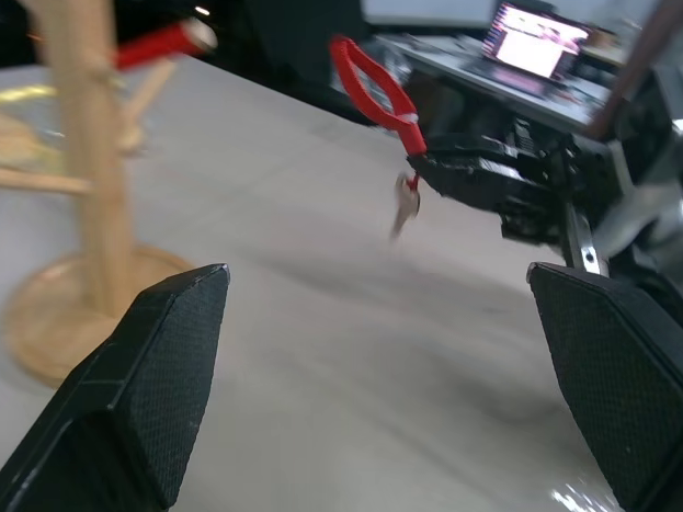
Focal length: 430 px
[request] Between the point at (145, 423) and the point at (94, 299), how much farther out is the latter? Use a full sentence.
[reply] Taking the point at (145, 423) as the reference, the point at (94, 299) is farther away by 9.1 in.
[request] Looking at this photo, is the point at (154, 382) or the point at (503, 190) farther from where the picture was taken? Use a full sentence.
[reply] Given the point at (154, 382) and the point at (503, 190), the farther one from the lens is the point at (503, 190).
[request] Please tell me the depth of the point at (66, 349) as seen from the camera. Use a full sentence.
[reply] Along the camera's viewing axis, the point at (66, 349) is 10.4 in out.
